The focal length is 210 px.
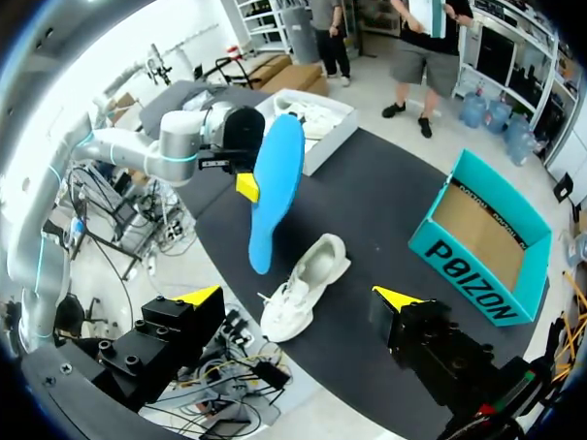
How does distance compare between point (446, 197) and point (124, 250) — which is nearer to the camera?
point (446, 197)

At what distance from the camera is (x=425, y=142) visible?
5.054 ft

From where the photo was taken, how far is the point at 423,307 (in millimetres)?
73

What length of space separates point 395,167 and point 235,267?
1.912 ft

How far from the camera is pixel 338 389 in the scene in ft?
1.19

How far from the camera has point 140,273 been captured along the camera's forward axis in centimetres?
161.5

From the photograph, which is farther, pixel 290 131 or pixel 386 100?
pixel 386 100

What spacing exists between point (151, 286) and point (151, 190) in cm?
109.8

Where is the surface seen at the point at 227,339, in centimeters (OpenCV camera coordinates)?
(-40.1, 72.2, 104.3)

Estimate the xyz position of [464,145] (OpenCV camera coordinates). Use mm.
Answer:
(1684, -732, 1407)

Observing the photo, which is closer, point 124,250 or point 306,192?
point 306,192

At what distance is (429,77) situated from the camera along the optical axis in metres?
1.10

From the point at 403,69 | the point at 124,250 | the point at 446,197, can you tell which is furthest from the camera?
the point at 124,250

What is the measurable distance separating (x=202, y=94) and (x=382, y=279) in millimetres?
1544

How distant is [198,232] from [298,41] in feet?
11.25

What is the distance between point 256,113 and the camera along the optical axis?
11.26 inches

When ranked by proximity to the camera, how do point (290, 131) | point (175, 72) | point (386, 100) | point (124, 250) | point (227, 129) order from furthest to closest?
point (175, 72), point (386, 100), point (124, 250), point (227, 129), point (290, 131)

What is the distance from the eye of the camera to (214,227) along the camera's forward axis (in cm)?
65.0

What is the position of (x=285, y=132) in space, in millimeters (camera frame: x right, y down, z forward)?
(-8, -84, 185)

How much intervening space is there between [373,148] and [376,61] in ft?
10.48

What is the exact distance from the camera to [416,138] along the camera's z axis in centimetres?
158.6

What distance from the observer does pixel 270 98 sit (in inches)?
30.22

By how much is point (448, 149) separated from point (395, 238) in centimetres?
167.5
